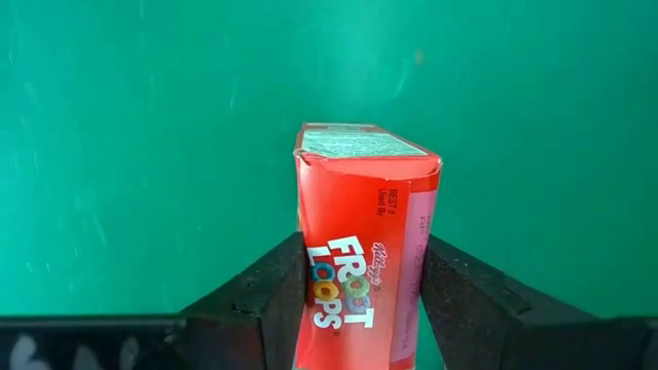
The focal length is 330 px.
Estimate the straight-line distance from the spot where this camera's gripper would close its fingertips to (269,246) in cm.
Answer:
13.2

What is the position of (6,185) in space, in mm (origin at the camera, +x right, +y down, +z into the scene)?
(-200, -2, 203)

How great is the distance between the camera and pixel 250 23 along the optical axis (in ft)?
0.644

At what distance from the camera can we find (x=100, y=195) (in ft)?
0.688

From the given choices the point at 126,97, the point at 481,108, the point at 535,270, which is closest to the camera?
the point at 126,97

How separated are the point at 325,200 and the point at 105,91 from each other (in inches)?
7.16

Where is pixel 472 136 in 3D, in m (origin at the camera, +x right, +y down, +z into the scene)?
(0.096, -0.035, 0.226)

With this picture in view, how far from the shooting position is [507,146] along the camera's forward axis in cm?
23.0

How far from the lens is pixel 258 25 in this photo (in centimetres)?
19.7

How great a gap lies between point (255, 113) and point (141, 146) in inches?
2.90

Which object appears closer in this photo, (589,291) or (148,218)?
(148,218)

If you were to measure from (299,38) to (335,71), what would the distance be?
2.9 cm

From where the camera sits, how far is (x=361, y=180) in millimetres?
86

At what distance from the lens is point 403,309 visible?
9.8 cm

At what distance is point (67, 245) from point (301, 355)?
20.0cm

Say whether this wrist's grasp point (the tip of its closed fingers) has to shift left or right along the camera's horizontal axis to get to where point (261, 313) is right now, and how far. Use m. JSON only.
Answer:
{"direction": "left", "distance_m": 0.023}

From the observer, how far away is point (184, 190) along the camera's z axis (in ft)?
0.704

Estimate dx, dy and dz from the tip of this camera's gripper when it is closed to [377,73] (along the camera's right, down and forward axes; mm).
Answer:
(19, -92, 101)

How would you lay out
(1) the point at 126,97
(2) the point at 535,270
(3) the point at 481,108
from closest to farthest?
(1) the point at 126,97 → (3) the point at 481,108 → (2) the point at 535,270

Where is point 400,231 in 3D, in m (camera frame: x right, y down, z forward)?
(0.019, 0.012, 0.090)

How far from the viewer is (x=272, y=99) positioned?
207 mm

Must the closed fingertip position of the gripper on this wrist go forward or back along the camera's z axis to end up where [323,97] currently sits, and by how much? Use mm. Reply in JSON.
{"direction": "forward", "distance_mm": 101}

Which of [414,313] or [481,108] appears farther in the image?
[481,108]

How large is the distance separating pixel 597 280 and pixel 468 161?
0.154 meters

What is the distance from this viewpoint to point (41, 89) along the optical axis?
19.3 cm

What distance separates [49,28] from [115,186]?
0.311 feet
